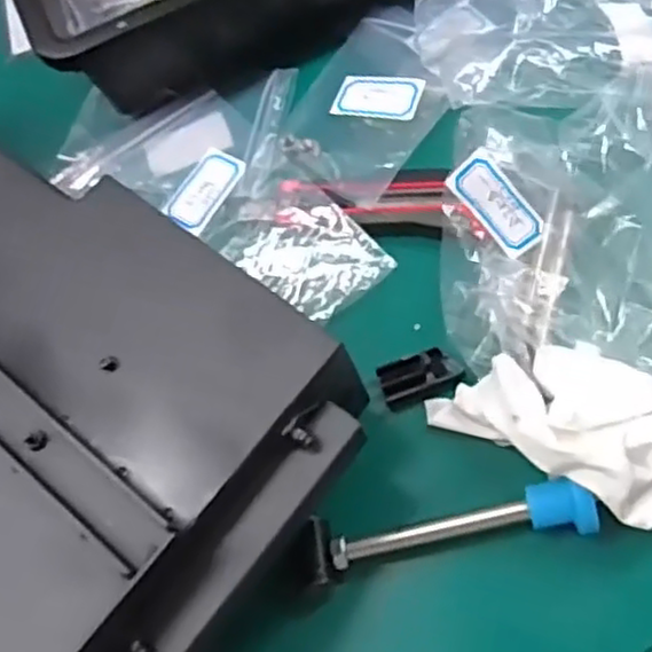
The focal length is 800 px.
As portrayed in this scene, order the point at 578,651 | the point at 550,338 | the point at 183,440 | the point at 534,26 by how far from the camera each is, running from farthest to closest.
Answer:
the point at 534,26 → the point at 550,338 → the point at 578,651 → the point at 183,440

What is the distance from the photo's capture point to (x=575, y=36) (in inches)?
17.16

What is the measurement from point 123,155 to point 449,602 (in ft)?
1.007

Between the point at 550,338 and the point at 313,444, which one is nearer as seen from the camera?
the point at 313,444

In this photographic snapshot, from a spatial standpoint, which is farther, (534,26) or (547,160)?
(534,26)

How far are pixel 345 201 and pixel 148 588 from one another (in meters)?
0.220

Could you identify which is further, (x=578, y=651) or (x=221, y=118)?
(x=221, y=118)

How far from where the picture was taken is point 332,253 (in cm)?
42.8

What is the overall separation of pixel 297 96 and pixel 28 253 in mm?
190

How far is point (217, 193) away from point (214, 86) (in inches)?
3.04

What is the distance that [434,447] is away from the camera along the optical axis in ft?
1.302

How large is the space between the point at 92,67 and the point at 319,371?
0.262 m

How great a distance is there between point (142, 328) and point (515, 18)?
28.2 cm

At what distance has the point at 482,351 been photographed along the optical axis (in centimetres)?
38.6

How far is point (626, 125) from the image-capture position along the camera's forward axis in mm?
368

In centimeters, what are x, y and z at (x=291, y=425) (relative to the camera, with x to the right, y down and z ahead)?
(-1.2, 3.6, 31.3)

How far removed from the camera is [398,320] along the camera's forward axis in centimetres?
41.5

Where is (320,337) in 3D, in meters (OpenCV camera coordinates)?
(-0.002, 0.003, 0.318)

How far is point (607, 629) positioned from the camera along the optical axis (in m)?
0.345

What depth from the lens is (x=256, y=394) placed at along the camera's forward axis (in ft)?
1.021

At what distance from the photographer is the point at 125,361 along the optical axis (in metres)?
0.333

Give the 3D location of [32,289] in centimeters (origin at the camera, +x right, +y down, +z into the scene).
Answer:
(-12.3, -1.7, 35.6)

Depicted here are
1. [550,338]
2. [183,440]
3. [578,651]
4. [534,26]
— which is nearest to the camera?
[183,440]
